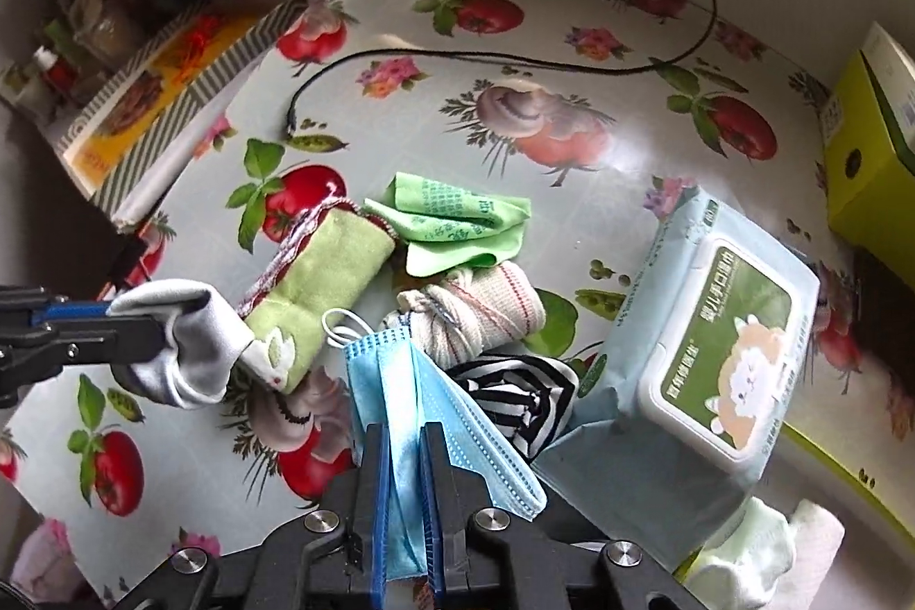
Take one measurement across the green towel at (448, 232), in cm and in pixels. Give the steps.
Actual size ≈ 7.9 cm
Edges: (384, 219), (520, 248)
Size in pixels = √((520 − 384)² + (248 − 219)²) = 139 px
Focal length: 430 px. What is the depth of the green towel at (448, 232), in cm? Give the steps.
Depth = focal length × actual size / size in pixels = 430 × 7.9 / 139 = 24.4 cm
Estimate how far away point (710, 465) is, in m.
0.130
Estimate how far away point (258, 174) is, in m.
0.313
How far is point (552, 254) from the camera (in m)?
0.236
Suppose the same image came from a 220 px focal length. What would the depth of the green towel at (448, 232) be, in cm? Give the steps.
Depth = focal length × actual size / size in pixels = 220 × 7.9 / 139 = 12.5 cm
